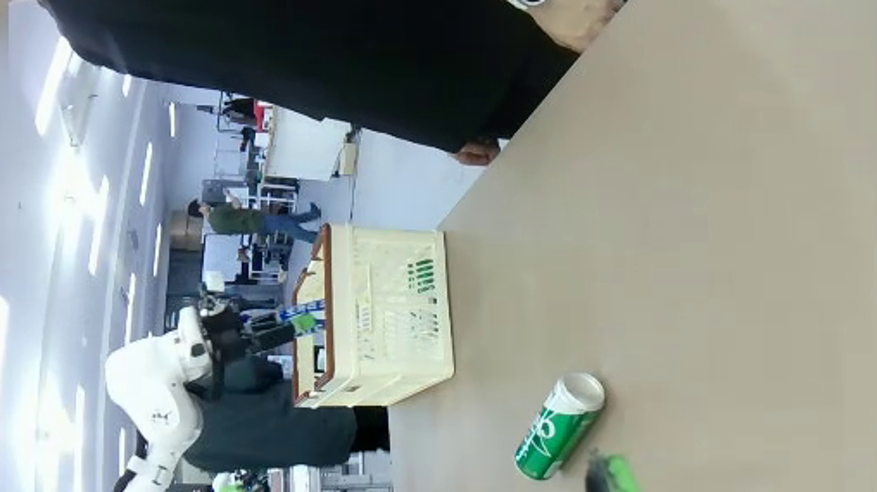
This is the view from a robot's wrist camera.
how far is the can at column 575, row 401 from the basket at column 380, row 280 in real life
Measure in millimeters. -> Around 467 millimeters, point to point.
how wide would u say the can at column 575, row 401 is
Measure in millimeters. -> 51 millimeters
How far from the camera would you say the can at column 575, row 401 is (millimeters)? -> The camera is 585 millimeters from the can at column 575, row 401.
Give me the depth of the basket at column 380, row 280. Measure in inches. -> That's 38.4 inches.
